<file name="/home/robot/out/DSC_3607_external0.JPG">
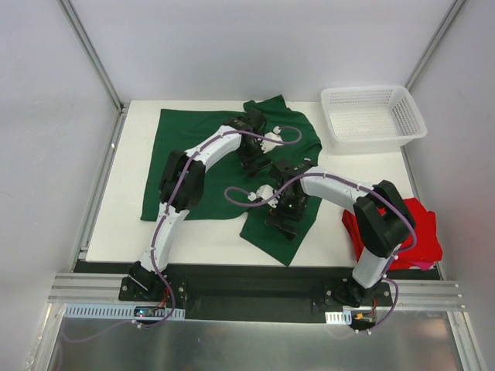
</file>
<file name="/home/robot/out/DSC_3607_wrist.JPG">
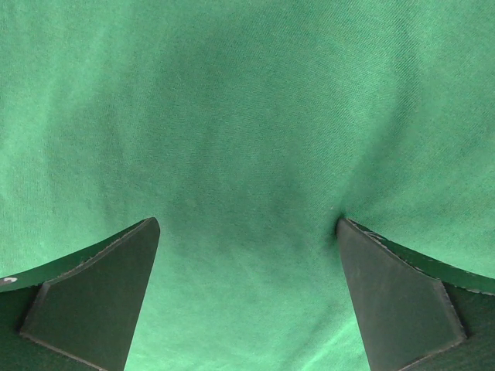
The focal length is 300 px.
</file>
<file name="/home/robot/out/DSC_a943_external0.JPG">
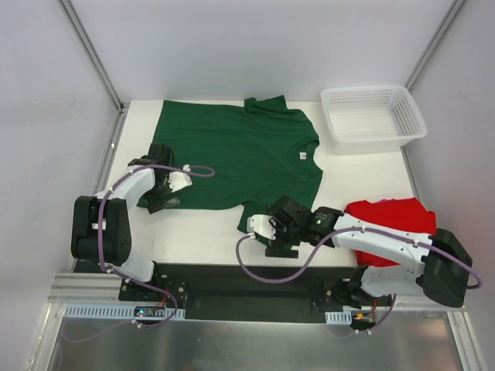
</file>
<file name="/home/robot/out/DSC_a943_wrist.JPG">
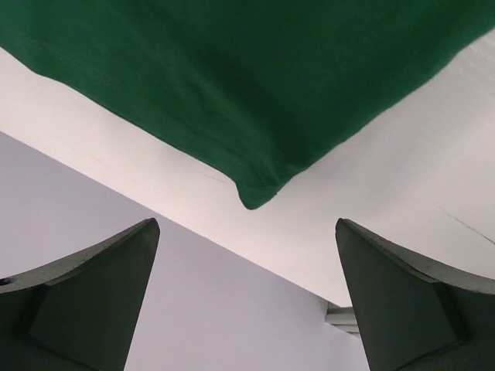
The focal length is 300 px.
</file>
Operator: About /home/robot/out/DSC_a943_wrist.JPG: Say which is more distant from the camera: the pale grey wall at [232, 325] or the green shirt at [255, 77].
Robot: The pale grey wall
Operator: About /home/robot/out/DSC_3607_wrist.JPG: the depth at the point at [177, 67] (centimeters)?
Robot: 11.9cm
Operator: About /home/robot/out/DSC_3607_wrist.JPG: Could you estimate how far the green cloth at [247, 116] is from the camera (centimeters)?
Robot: 12.4cm
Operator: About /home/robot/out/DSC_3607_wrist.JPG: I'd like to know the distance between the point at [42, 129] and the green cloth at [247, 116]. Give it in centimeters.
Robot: 10.0cm
